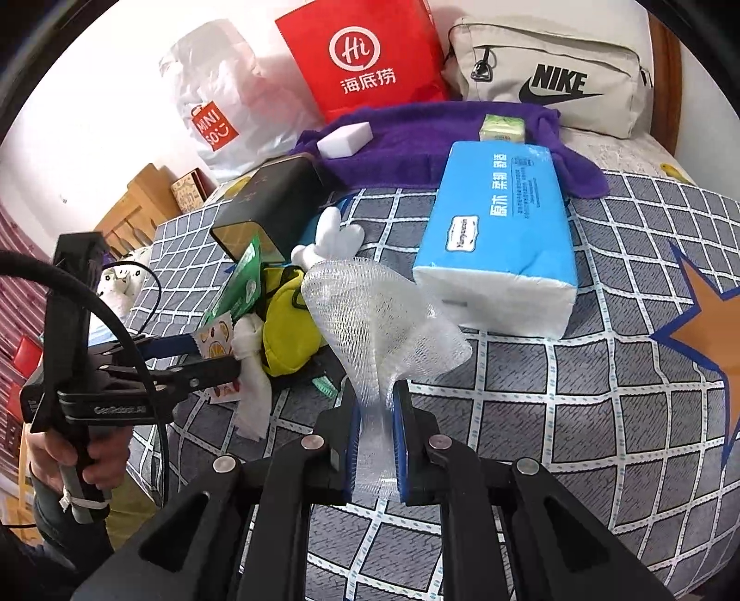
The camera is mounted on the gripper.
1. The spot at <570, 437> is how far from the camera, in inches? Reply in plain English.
The range from the camera to the spot at <570, 437> is 4.6 in.
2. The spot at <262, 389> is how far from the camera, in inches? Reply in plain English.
The range from the camera to the spot at <262, 389> is 6.8 in.
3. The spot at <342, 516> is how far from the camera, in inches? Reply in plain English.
The range from the camera to the spot at <342, 516> is 5.2 in.
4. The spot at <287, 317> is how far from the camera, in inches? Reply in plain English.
The range from the camera to the spot at <287, 317> is 6.8 in.
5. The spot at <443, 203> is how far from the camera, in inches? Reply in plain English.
The range from the camera to the spot at <443, 203> is 6.5 in.
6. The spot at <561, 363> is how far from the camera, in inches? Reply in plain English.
The range from the camera to the spot at <561, 363> is 5.5 in.
